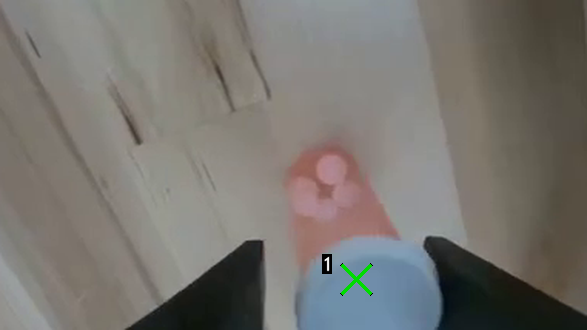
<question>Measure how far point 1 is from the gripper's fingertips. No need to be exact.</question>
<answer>0.02 m</answer>
